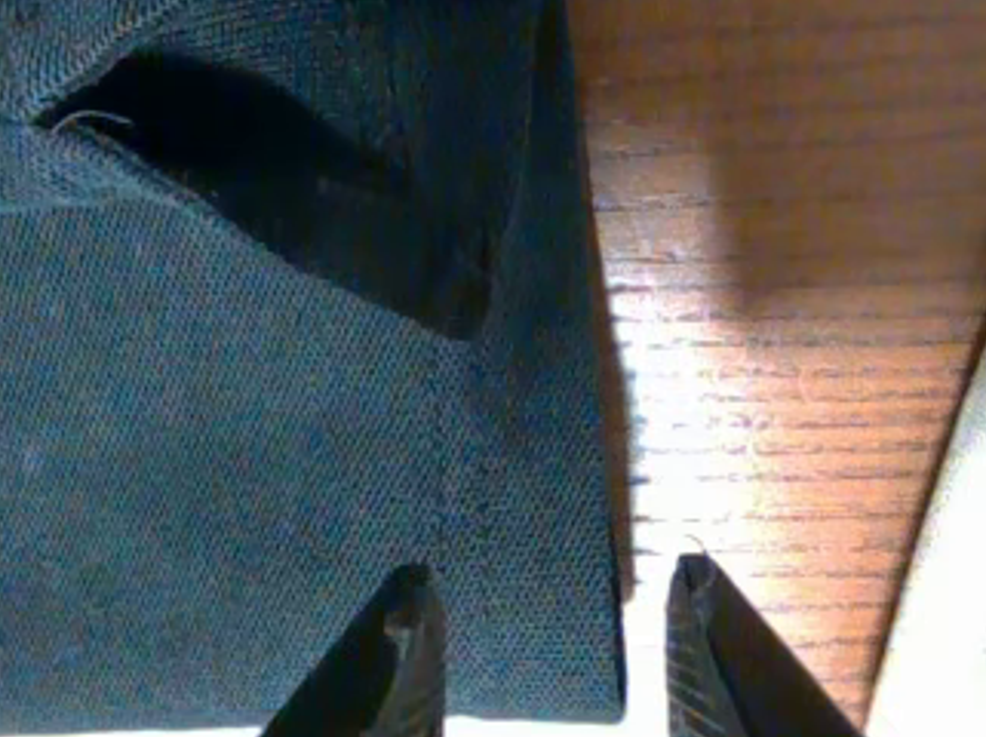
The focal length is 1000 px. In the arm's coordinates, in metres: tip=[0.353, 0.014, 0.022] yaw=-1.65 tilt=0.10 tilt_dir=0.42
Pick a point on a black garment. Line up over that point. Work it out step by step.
Black garment: pixel (81, 277)
Going straight down, the gripper lands at: (558, 478)
Error right in the image ~ -0.058 m
Error up in the image ~ 0.023 m
Image right, in the arm's axes = (cos(yaw), sin(yaw)) = (cos(-1.65), sin(-1.65)) = (-0.079, -0.997)
Image up, in the arm's axes = (-sin(yaw), cos(yaw)) = (0.997, -0.079)
Move = error right * image right + error up * image up = -0.058 * (-0.079, -0.997) + 0.023 * (0.997, -0.079) = (0.028, 0.056) m
Target = tip + move = (0.353, 0.014) + (0.028, 0.056) = (0.381, 0.070) m
Length of the move = sqrt(0.028**2 + 0.056**2) = 0.063 m
Lined up before moving (within 0.02 m)? 0.063 >= 0.02, so no
